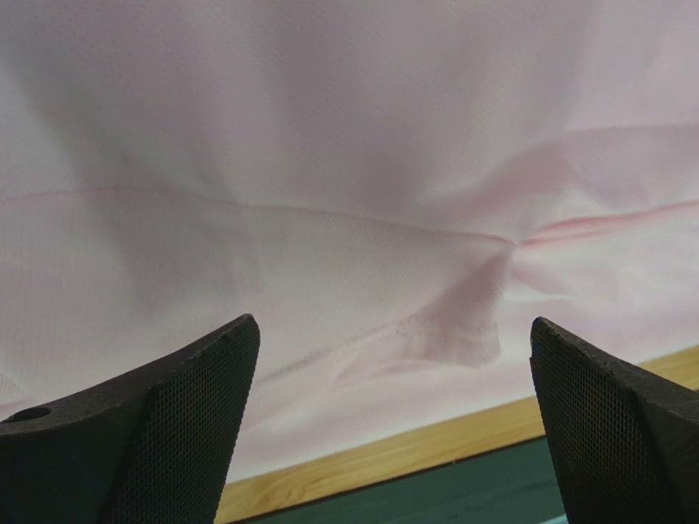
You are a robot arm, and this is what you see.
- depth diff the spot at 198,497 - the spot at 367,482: -16.5 cm.
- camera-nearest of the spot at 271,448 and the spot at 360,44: The spot at 360,44.
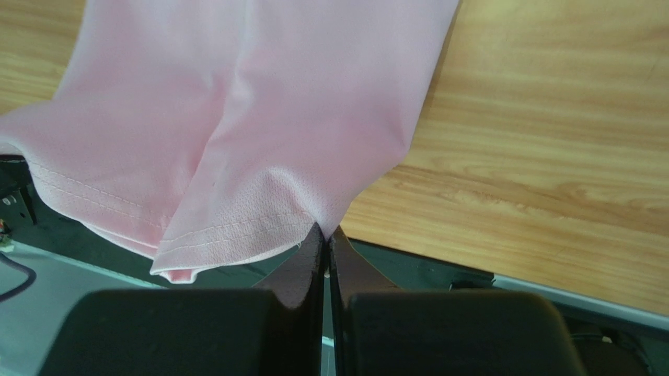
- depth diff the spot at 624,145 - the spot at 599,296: -4.6 cm.
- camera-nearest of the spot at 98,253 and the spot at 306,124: The spot at 306,124.
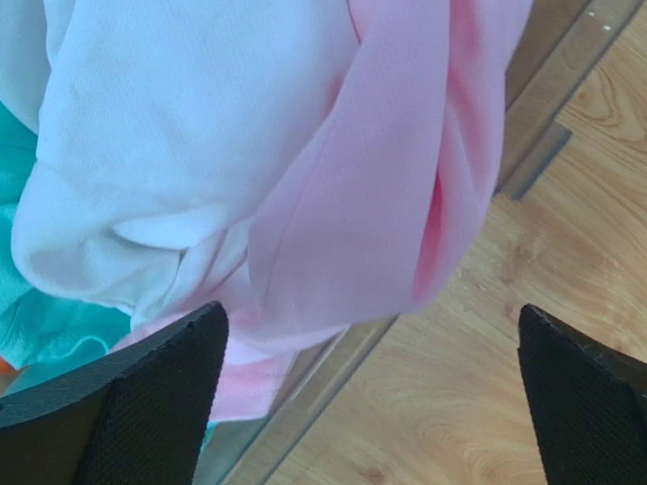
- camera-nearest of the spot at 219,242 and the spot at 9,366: The spot at 219,242.
